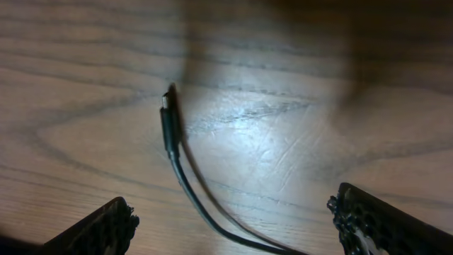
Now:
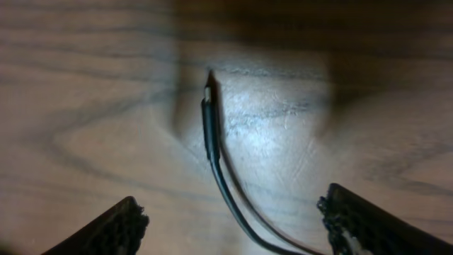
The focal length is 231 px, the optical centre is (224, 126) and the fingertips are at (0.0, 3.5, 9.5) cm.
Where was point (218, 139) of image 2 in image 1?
[178, 139]
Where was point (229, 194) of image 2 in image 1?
[192, 191]
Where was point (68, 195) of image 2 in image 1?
[53, 183]
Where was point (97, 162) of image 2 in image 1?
[78, 156]
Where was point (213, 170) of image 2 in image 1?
[174, 168]
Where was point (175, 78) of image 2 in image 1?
[139, 85]
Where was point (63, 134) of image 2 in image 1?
[45, 130]
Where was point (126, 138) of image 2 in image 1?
[102, 135]
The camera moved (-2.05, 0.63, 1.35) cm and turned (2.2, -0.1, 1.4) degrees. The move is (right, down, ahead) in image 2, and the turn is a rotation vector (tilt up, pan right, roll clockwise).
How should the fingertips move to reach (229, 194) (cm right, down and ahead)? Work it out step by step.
Match in image 1: (192, 191)
Lens distortion: small
Without the rotation = (192, 191) rotated by (-2.2, 0.1, -1.4) degrees = (194, 201)
Disparity in x = 194 − 229 = -35 px
Pixels from centre = 194 − 224 = -30 px
Depth = (focal length × move right − pixels from centre × move ahead) / disparity = (231 × (-2.05) − (-30) × 1.35) / (-35) = (-473.55 − (-40.5)) / (-35) = -433.05 / (-35) = 12.4 cm
Right of the camera = (x − centre x) × depth / focal length = (229 − 224) × 12.4 / 231 = 0.3 cm
Down from the camera = (y − centre y) × depth / focal length = (194 − 126) × 12.4 / 231 = 3.7 cm
From the fingertips = (right, down, depth) − fingertips = (0.3, 3.7, 12.4) − (0.0, 3.5, 9.5) = (0.3, 0.2, 2.9) cm
If I closed now, would that point be between the fingertips? no
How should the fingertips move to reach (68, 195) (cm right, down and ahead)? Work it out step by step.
Match in image 1: (53, 183)
Lens distortion: small
Without the rotation = (53, 183) rotated by (-2.2, 0.1, -1.4) degrees = (53, 197)
Disparity in x = 53 − 68 = -15 px
Pixels from centre = 53 − 224 = -171 px
Depth = (focal length × move right − pixels from centre × move ahead) / disparity = (231 × (-2.05) − (-171) × 1.35) / (-15) = (-473.55 − (-230.85)) / (-15) = -242.7 / (-15) = 16.2 cm
Right of the camera ≈ -11.1 cm
Down from the camera ≈ 4.9 cm
From the fingertips = (right, down, depth) − fingertips = (-11.1, 4.9, 16.2) − (0.0, 3.5, 9.5) = (-11.1, 1.4, 6.7) cm
If I closed now, would that point be between the fingertips? no
